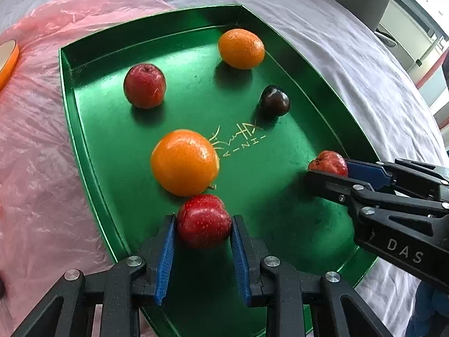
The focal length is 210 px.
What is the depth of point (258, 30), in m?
0.20
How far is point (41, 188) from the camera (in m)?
0.13
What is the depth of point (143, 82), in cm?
13.8
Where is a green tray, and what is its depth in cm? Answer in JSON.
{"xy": [91, 149], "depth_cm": 14.6}
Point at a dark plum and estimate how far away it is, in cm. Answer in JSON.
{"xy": [275, 101], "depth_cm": 15.7}
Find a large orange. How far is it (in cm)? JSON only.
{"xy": [185, 163], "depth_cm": 11.5}
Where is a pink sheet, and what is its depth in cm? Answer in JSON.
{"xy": [30, 149], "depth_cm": 14.0}
